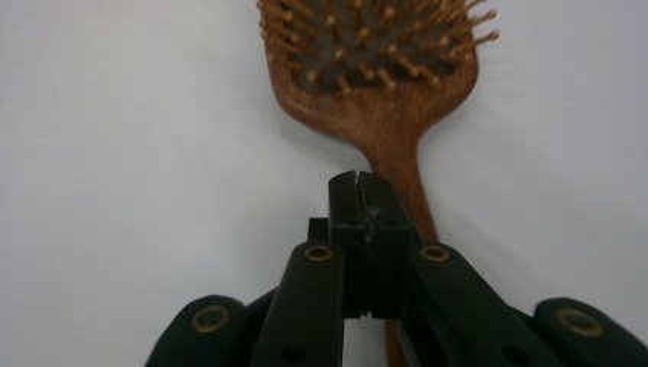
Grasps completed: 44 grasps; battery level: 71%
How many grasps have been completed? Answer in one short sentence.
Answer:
44 grasps have been completed.
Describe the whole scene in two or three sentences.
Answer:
A brown wooden paddle hairbrush with wooden bristles lies on a plain, pale surface. A black gripper with closed jaws reaches in from the bottom of the view, covering part of the brush's handle.
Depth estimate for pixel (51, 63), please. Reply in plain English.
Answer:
Depth: 14.1 cm.
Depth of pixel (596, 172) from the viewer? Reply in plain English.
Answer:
Depth: 13.3 cm.
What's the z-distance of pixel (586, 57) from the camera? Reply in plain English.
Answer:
It's roughly 14.5 cm from the lens.
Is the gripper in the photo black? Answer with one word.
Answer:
Yes
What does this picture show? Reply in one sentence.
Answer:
The picture shows a black gripper in front of a brown wooden hairbrush on a plain, pale surface.
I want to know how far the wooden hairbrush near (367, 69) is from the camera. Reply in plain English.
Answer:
12.3 cm, roughly.
